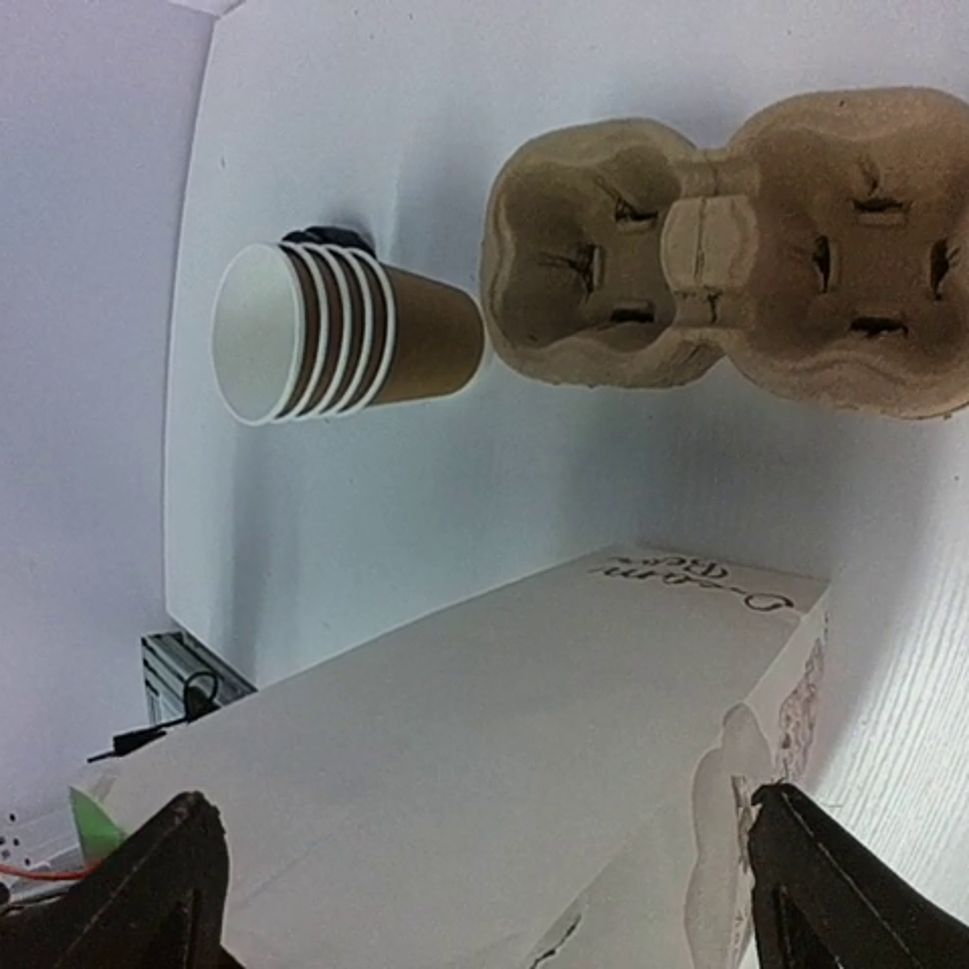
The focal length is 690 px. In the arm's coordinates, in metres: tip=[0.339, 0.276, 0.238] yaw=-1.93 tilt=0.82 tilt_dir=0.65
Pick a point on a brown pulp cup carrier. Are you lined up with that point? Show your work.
Brown pulp cup carrier: pixel (838, 251)
Going straight down, the gripper lands at: (856, 573)
Error right in the picture ≈ 0.006 m, ignoring height (the point only appears left of the landing spot because of the viewpoint)
Error up in the picture ≈ 0.127 m
Picture right, in the arm's axes = (cos(yaw), sin(yaw)) = (cos(-1.93), sin(-1.93)) = (-0.352, -0.936)
Picture up, in the arm's axes = (-sin(yaw), cos(yaw)) = (0.936, -0.352)
Move = error right × picture right + error up × picture up = 0.006 × (-0.352, -0.936) + 0.127 × (0.936, -0.352) = (0.117, -0.050) m
Target = tip + move = (0.339, 0.276) + (0.117, -0.050) = (0.456, 0.226) m
Length of the move = √(0.117² + (-0.050)²) = 0.127 m
Lined up (within 0.02 m)? 0.127 ≥ 0.02, so no
